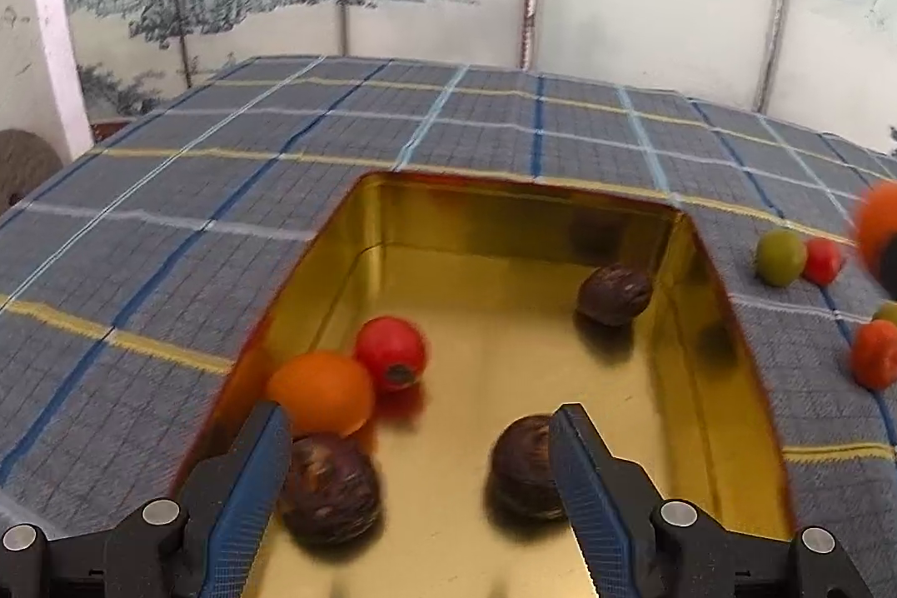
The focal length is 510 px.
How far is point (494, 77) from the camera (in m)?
0.601
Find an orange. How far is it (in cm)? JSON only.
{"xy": [324, 391], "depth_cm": 17.2}
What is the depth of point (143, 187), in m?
0.365
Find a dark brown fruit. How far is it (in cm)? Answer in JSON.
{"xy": [333, 492], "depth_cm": 14.7}
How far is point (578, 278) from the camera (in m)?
0.268
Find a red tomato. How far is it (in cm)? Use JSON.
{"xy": [389, 346], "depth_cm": 19.5}
